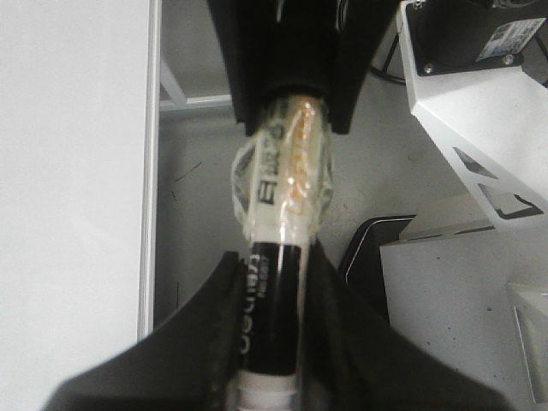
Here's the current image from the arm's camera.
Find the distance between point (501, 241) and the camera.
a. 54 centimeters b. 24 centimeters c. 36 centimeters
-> a.
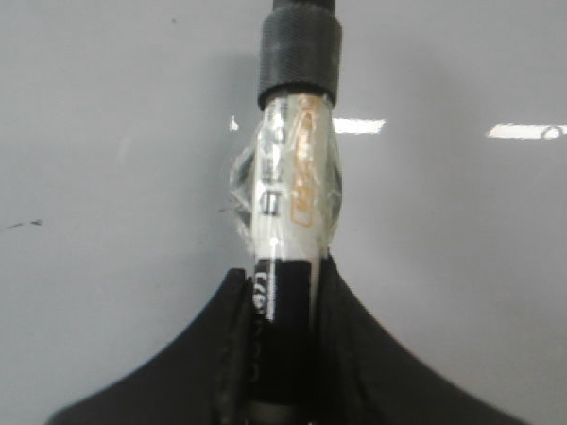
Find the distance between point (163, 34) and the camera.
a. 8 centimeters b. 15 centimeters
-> b.
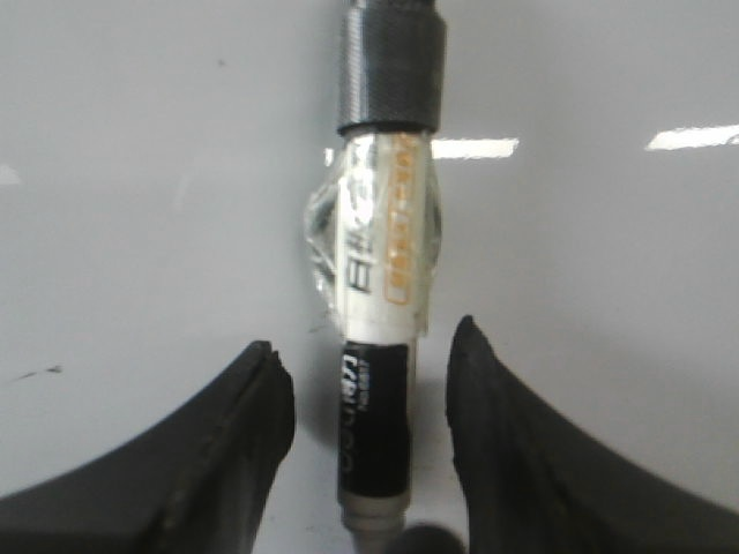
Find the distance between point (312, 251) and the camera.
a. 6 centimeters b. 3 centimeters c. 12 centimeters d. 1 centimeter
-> c.
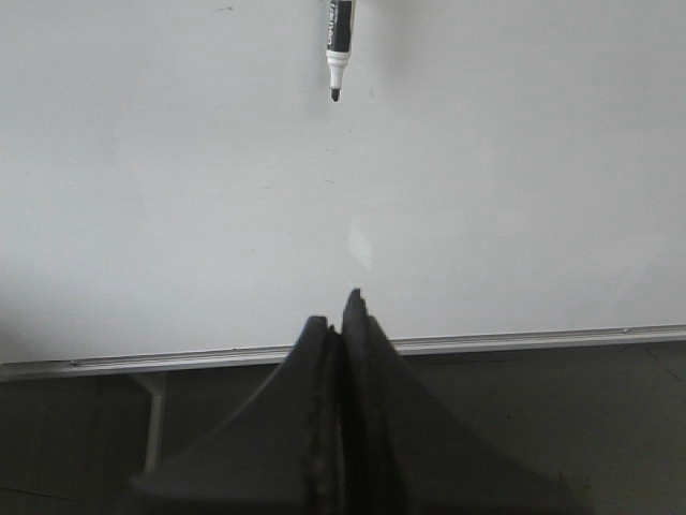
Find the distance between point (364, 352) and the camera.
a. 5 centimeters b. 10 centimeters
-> b.
